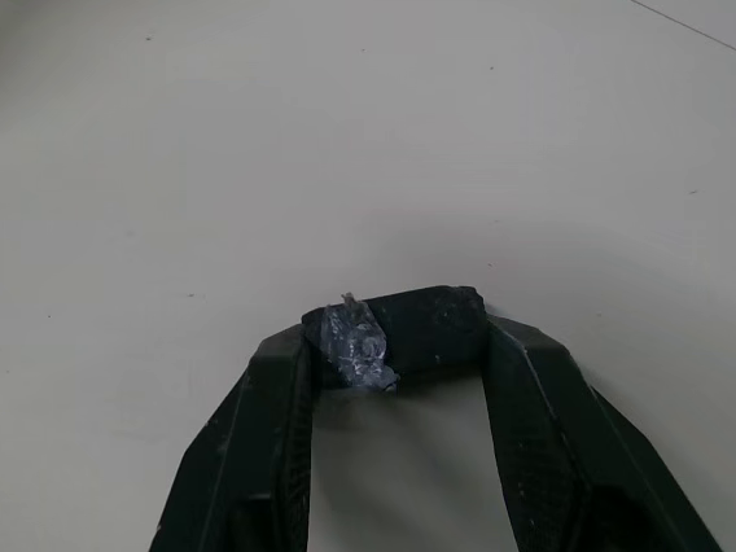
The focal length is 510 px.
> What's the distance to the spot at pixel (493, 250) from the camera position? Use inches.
Estimated at 4.4 inches.
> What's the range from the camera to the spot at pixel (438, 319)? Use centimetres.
Its depth is about 9.1 centimetres.
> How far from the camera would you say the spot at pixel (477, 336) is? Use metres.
Its depth is about 0.090 metres.
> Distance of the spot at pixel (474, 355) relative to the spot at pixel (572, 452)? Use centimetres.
I'd say 2.9 centimetres.
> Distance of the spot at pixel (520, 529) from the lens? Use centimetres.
Estimated at 7.7 centimetres.
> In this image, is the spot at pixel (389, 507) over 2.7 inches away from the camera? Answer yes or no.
Yes.
